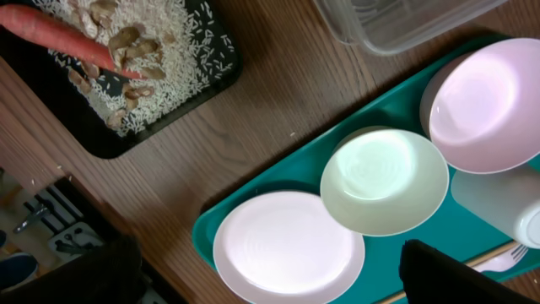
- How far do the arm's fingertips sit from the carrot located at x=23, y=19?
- roughly 31.0 centimeters
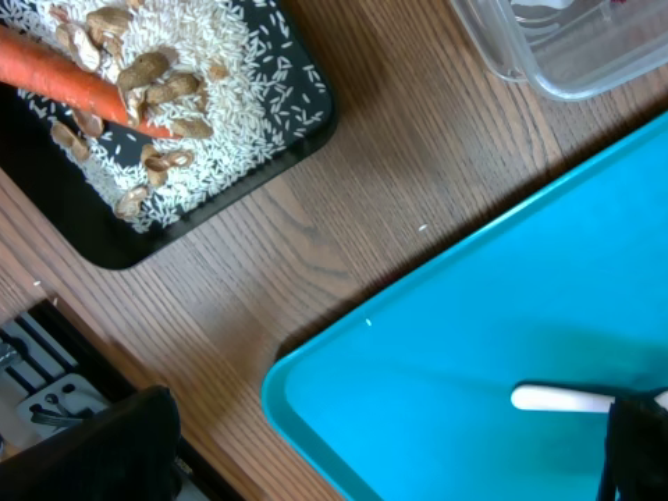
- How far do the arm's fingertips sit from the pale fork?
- roughly 28.2 centimeters
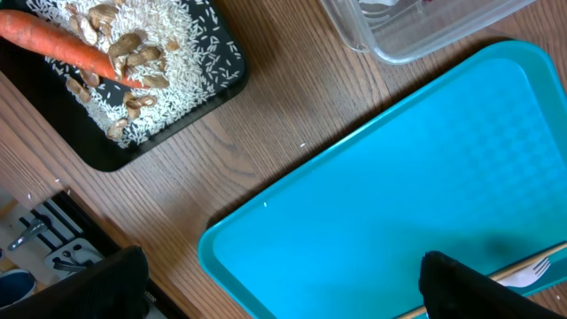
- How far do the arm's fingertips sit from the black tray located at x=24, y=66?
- roughly 33.0 centimeters
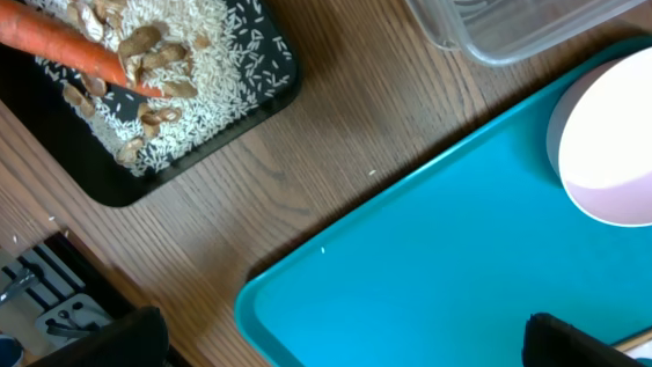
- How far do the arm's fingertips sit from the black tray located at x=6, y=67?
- roughly 33.0 centimeters
